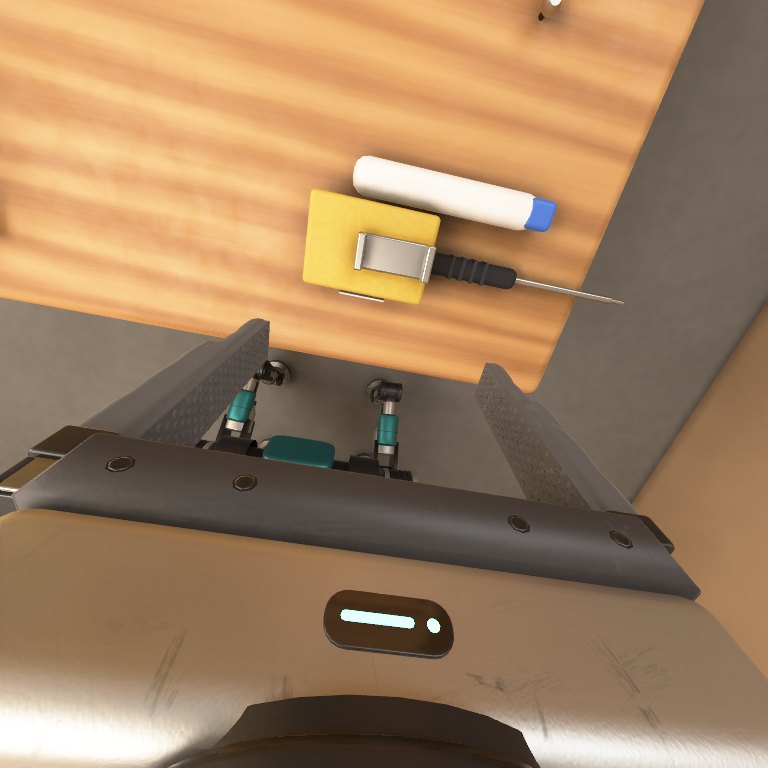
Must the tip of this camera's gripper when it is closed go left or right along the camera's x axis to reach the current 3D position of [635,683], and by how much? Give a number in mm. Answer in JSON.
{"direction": "right", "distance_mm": 40}

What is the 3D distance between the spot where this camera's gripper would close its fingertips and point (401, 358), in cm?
25.9

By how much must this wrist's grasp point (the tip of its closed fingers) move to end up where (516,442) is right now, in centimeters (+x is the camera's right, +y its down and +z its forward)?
(6.3, 4.0, -5.5)

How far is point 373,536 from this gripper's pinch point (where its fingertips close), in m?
0.150

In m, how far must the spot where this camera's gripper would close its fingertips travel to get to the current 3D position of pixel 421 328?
0.252

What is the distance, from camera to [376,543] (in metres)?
0.063

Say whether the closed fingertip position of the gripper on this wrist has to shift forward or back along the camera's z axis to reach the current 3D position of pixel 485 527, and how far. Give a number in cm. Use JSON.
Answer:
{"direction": "back", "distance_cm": 13.6}

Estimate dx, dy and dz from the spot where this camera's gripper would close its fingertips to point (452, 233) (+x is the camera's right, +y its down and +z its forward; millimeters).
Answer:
(84, -161, 191)

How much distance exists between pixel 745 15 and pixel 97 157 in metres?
1.460

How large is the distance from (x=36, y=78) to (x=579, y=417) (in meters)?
1.556

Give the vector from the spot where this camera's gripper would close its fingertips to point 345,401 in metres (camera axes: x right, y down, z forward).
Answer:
(-0.142, 0.081, 1.099)

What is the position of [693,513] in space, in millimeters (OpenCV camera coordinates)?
(1139, 477, 1265)

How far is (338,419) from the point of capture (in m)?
1.341

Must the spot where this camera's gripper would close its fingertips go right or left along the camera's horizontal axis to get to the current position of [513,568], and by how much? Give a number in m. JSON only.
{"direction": "right", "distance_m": 0.029}

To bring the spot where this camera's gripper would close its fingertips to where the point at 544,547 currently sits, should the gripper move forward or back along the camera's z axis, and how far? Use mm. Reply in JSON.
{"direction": "back", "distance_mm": 138}

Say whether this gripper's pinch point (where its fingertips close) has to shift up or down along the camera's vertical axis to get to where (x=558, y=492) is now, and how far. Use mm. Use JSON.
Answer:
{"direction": "down", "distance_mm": 51}

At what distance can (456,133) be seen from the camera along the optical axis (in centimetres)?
35.8

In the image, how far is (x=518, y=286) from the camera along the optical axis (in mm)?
425

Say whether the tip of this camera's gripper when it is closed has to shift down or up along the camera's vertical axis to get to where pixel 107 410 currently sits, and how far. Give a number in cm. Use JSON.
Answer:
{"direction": "down", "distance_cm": 2.2}

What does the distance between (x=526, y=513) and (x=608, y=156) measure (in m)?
0.449
